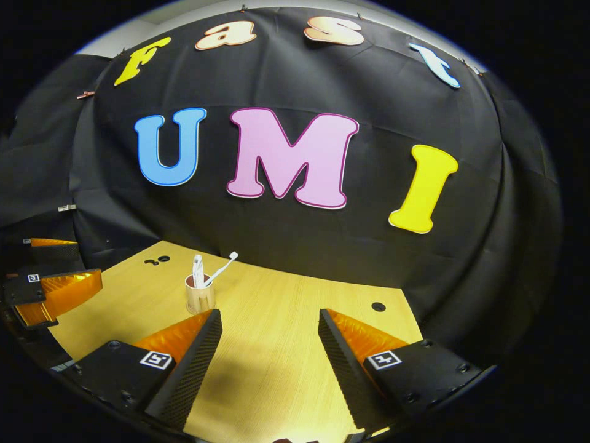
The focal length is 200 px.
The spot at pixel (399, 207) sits 0.532m from the camera.
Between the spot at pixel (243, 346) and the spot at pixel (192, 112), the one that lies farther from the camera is the spot at pixel (192, 112).
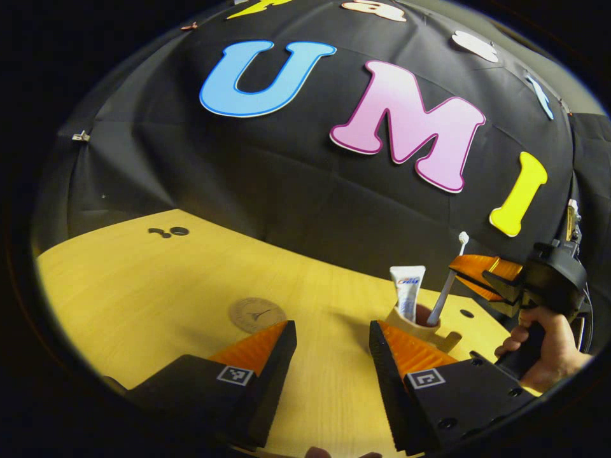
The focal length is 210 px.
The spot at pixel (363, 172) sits 0.431m from the camera.
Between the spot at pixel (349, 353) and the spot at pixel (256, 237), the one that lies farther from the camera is the spot at pixel (256, 237).
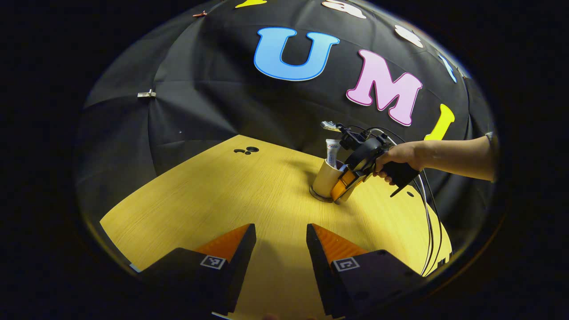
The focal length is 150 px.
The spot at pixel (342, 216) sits 0.328m from the camera.
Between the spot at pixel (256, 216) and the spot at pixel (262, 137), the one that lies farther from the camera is the spot at pixel (262, 137).
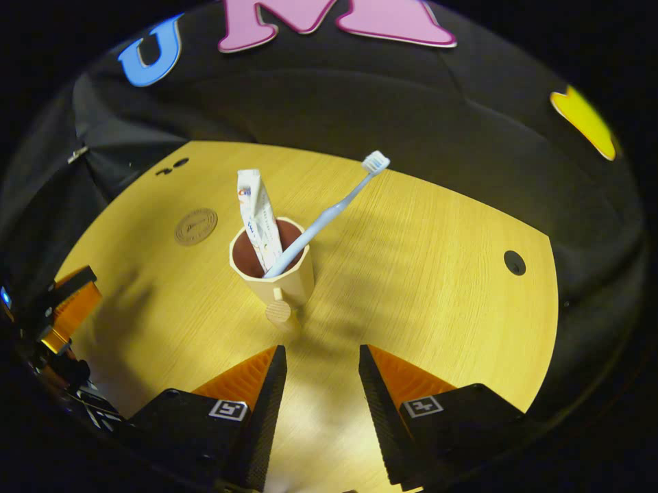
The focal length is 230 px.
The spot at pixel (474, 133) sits 0.230m from the camera.
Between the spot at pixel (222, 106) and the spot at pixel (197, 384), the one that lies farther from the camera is the spot at pixel (222, 106).
